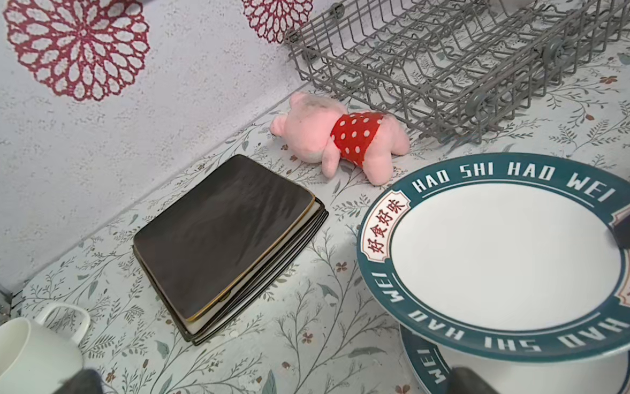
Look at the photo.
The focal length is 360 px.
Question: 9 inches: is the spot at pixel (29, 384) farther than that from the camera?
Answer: Yes.

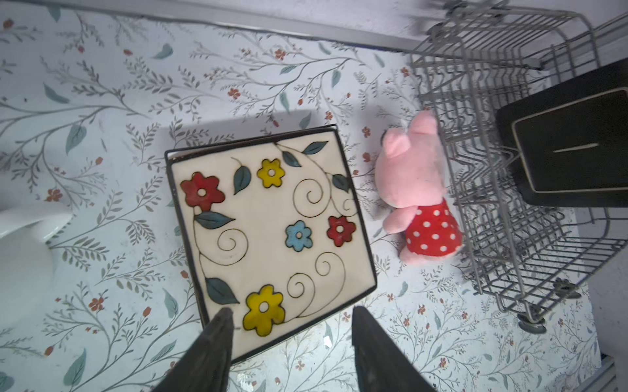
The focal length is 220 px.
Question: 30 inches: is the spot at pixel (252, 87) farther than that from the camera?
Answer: No.

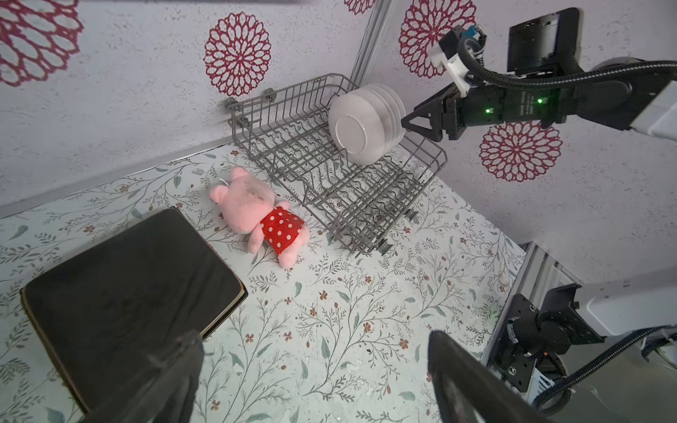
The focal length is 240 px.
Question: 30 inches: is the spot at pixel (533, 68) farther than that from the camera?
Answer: No.

